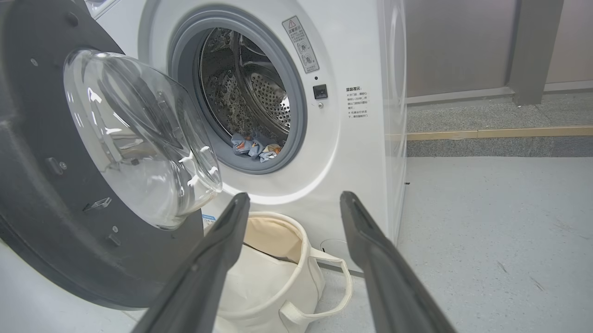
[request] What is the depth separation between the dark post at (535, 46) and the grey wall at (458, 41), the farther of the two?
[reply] Something like 0.167 metres.
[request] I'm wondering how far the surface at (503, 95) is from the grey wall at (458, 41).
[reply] 0.331 metres
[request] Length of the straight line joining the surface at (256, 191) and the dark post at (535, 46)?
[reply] The distance is about 1.172 metres.
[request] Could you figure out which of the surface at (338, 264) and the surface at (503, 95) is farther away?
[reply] The surface at (503, 95) is deeper.
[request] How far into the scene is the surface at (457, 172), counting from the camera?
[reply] 0.850 metres or so.
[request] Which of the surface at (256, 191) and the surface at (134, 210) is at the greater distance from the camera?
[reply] It's the surface at (256, 191).
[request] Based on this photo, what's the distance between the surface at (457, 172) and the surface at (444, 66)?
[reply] I get 0.541 metres.
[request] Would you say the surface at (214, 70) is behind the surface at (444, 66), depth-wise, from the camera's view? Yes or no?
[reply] No
